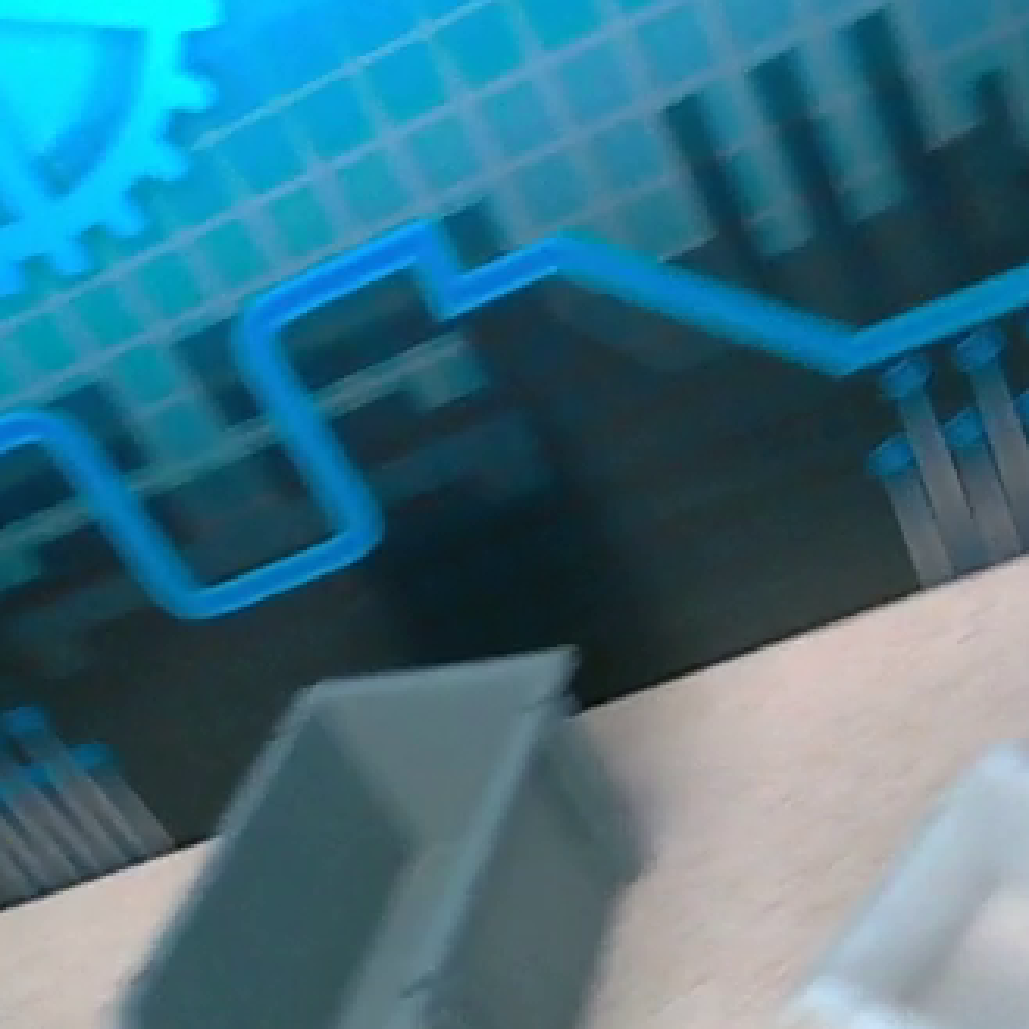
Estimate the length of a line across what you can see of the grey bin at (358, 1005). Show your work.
Physical size ≈ 19.0 cm
Edges: (173, 922), (608, 922)
Apparent size = 608 − 173 = 435 px
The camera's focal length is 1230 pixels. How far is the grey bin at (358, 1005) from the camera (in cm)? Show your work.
Depth = focal length × physical size ÷ apparent size = 1230 × 19.0 ÷ 435 = 53.7 cm
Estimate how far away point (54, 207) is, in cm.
57.9
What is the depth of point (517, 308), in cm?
59.2
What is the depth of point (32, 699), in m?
0.718
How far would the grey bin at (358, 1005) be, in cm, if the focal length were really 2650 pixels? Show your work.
Depth = focal length × physical size ÷ apparent size = 2650 × 19.0 ÷ 435 = 115.7 cm
